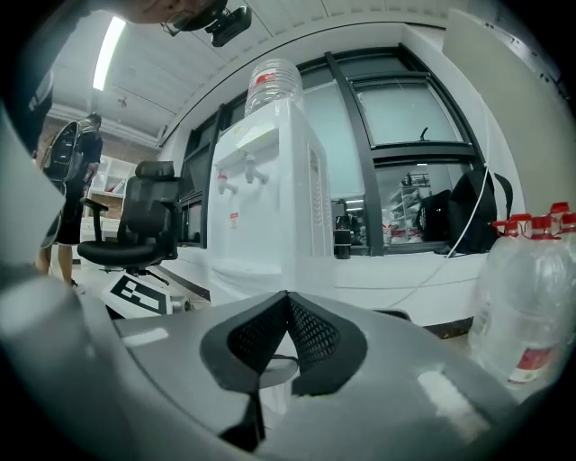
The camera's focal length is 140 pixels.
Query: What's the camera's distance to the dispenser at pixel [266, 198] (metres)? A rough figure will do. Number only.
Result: 0.29
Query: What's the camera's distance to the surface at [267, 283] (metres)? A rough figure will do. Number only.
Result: 0.23
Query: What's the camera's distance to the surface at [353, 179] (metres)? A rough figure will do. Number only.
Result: 0.87
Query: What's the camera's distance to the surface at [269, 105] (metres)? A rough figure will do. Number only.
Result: 0.27
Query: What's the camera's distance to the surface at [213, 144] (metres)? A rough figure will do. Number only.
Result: 1.51
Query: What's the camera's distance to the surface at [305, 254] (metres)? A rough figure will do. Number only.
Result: 0.25
